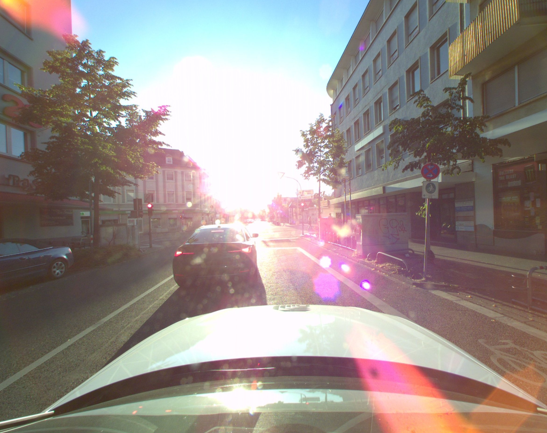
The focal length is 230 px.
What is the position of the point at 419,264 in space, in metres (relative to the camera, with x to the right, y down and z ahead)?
(4.12, 1.33, 6.05)

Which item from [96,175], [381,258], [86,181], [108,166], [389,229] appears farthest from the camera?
[86,181]

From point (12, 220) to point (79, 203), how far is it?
2.75 m

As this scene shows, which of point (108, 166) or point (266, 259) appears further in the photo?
point (108, 166)

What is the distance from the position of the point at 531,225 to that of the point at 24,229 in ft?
68.8

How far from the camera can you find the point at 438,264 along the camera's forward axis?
6272 mm

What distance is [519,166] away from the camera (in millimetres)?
7232

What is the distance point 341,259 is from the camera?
847 cm

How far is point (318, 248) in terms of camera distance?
1157 centimetres

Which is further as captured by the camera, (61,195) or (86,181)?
(86,181)

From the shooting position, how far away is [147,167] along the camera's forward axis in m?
10.9

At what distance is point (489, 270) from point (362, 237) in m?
3.81

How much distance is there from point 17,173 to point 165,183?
2984cm

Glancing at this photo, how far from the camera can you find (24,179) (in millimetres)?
11383

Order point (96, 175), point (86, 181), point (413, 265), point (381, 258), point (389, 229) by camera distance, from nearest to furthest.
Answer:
point (413, 265)
point (381, 258)
point (389, 229)
point (96, 175)
point (86, 181)

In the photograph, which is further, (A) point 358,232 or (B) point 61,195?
(B) point 61,195

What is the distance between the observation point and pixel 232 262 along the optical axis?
4723 mm

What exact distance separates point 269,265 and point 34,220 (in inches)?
486

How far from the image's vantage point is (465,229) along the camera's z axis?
9.26 meters

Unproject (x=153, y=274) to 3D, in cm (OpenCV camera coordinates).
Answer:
(-363, 177, 718)

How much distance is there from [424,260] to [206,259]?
602cm

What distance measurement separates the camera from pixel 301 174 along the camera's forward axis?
641 inches

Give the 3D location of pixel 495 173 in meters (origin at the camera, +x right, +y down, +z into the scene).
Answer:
(8.42, -1.58, 8.02)
